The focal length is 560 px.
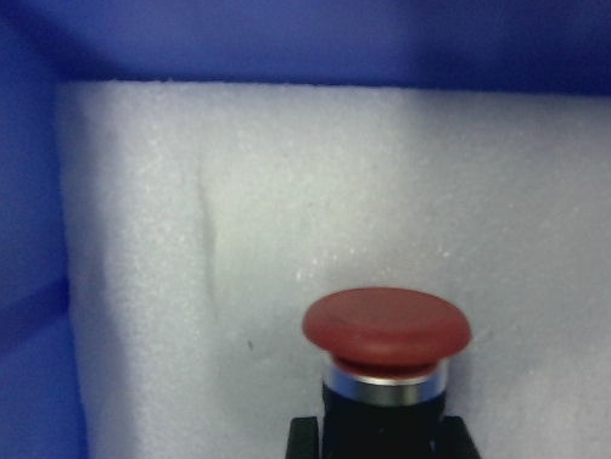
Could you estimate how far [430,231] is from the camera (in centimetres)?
14.5

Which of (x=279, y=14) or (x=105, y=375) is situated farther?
(x=105, y=375)

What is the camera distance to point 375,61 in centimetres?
13.3

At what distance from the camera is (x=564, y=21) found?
0.115 metres

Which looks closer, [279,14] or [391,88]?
[279,14]

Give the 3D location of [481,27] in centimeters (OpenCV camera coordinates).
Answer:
(3.7, -4.3, 11.9)

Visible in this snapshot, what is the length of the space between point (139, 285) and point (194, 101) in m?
0.050

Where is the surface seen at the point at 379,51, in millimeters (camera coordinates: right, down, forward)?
(17, -40, 129)

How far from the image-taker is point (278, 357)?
15.1cm

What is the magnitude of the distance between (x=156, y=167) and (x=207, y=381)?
0.192 feet

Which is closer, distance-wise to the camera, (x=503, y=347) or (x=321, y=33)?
(x=321, y=33)

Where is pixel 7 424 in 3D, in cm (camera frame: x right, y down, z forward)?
(-6.7, 4.4, 12.9)

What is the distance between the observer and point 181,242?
0.148m

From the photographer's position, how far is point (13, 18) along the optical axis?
12.5 cm

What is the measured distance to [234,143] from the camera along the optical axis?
144 millimetres

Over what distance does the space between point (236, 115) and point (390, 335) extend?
0.223 ft

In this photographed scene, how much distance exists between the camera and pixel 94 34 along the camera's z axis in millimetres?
130

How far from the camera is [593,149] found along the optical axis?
0.460 feet

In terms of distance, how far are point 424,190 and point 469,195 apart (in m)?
0.012

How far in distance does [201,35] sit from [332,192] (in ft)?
0.157
